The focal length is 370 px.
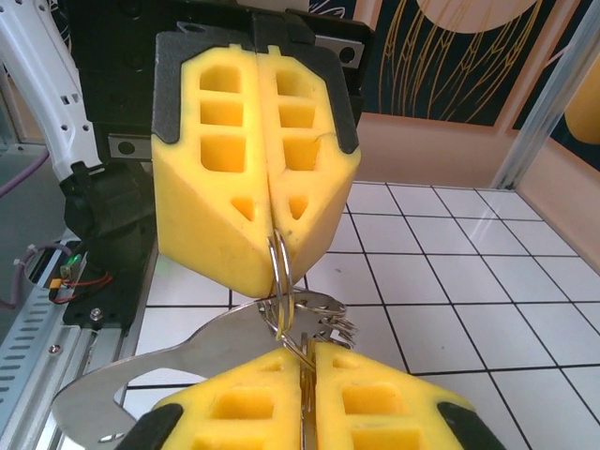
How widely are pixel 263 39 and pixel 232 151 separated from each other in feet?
0.132

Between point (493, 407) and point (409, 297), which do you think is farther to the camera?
point (409, 297)

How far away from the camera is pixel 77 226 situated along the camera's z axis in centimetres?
38.5

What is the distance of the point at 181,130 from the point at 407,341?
1.413 feet

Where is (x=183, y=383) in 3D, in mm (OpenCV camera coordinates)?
(-117, 155, 369)

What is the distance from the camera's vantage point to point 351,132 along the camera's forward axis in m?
0.097

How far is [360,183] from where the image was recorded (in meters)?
0.727

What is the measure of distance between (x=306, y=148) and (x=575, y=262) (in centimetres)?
71.9

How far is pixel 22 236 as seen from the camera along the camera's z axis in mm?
492

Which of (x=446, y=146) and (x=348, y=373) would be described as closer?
(x=348, y=373)

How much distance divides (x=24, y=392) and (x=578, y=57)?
3.173 feet

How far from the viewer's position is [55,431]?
1.055ft

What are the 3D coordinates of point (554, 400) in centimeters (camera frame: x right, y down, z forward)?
(28.9, 19.5, 41.6)

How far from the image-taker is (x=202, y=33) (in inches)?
4.04

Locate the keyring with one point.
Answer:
(282, 314)

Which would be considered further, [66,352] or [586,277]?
[586,277]

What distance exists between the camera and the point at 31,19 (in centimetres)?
34.1

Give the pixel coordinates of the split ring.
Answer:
(280, 262)

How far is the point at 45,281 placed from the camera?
1.444 feet
